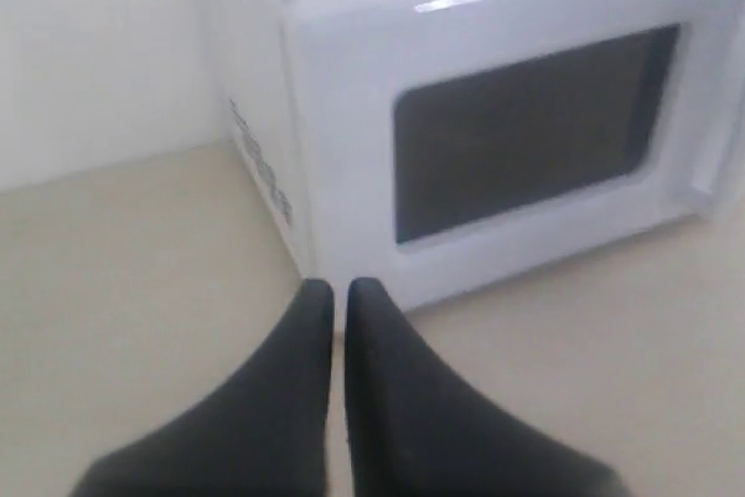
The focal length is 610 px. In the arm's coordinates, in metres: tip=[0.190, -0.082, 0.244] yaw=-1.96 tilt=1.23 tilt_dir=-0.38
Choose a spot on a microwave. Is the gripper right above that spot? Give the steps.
Microwave: at (486, 112)
Where the gripper would land: below the picture
Offset right in the picture ≈ 0.081 m
Offset up in the picture ≈ 0.246 m
Picture right, in the arm's axes = (cos(yaw), sin(yaw)) = (cos(-1.96), sin(-1.96)) = (-0.379, -0.925)
Picture up, in the arm's axes = (-sin(yaw), cos(yaw)) = (0.925, -0.379)
Move = offset right · picture right + offset up · picture up = 0.081 · (-0.379, -0.925) + 0.246 · (0.925, -0.379) = (0.197, -0.168) m
Target = tip + move = (0.190, -0.082) + (0.197, -0.168) = (0.387, -0.250) m
Distance to move = √(0.197² + (-0.168)²) = 0.259 m
Lined up (within 0.02 m)? 0.259 ≥ 0.02, so no
